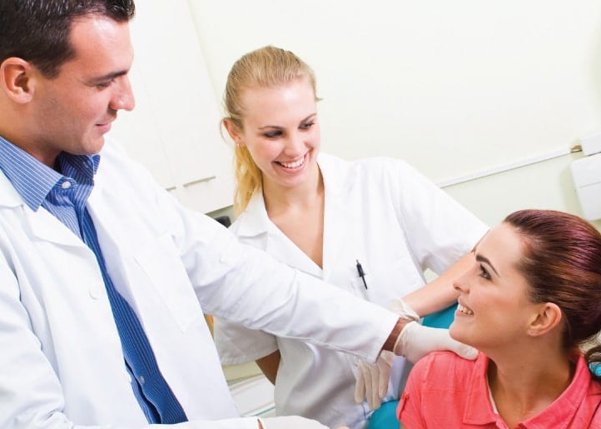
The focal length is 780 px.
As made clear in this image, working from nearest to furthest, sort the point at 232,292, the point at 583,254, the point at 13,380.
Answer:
1. the point at 13,380
2. the point at 583,254
3. the point at 232,292

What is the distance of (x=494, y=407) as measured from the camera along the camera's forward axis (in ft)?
4.20

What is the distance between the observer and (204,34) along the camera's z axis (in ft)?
8.75

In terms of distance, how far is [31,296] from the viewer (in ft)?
3.72

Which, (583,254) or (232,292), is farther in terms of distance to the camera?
(232,292)

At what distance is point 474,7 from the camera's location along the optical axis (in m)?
2.30

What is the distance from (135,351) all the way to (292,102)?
66 cm

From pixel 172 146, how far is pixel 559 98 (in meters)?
1.14

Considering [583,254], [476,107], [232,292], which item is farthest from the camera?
[476,107]

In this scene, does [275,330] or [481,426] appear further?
[275,330]

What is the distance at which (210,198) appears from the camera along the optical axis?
2474 millimetres

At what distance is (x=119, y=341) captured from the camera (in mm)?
1195

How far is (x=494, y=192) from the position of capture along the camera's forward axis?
2.36m

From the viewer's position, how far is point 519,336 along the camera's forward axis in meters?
1.24

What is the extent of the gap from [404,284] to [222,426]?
744 mm

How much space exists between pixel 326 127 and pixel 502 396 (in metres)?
1.40

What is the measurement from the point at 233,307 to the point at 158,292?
26cm

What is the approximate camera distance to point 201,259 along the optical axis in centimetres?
150

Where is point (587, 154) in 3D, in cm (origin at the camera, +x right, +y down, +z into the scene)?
(81, -17, 221)

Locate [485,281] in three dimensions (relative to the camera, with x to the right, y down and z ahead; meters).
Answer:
(0.30, 0.11, 1.27)

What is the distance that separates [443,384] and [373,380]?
0.20 m

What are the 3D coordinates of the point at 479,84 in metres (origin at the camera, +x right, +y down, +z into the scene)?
(0.53, -0.39, 2.34)

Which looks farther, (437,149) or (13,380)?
(437,149)
